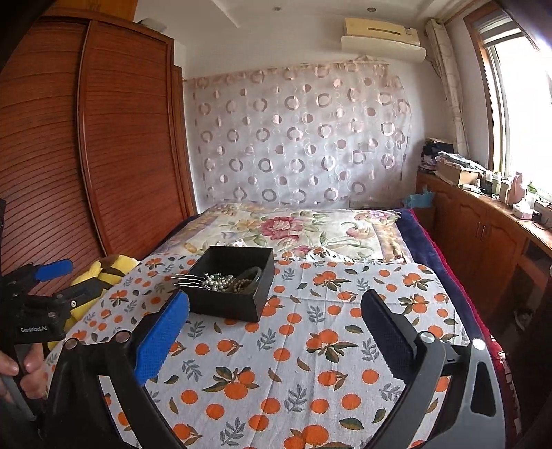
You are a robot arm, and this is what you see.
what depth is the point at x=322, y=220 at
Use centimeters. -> Approximately 130.2 centimeters.
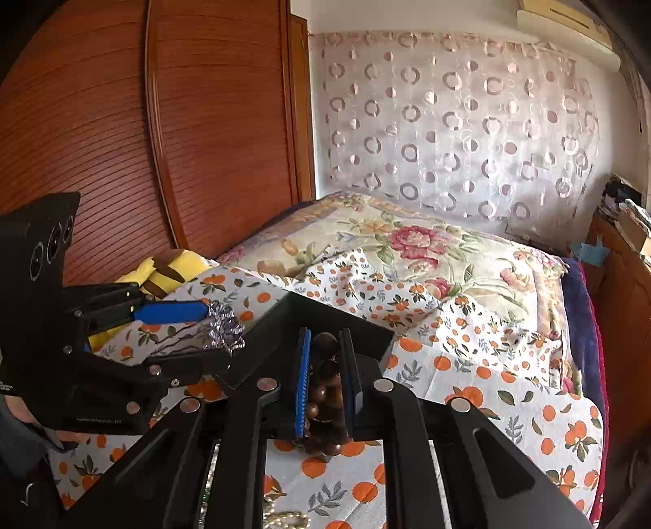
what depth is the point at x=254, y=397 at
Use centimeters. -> Approximately 6.8 centimeters.
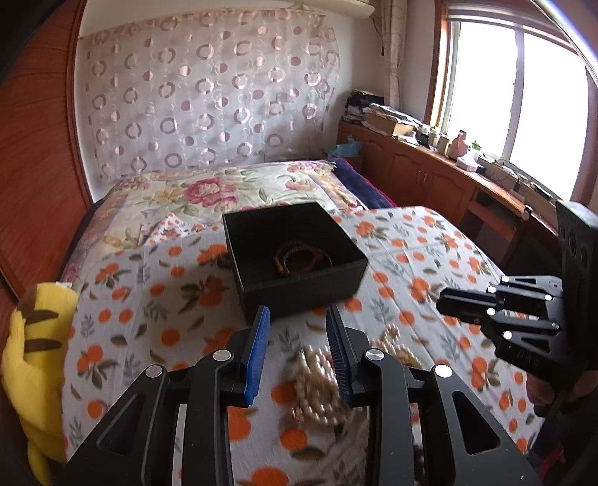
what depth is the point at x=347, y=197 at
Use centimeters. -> Approximately 109.1 centimeters.
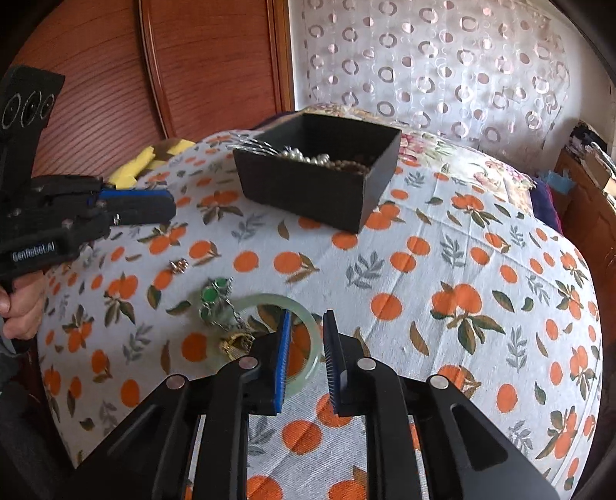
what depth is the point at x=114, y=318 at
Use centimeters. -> Approximately 15.1 centimeters.
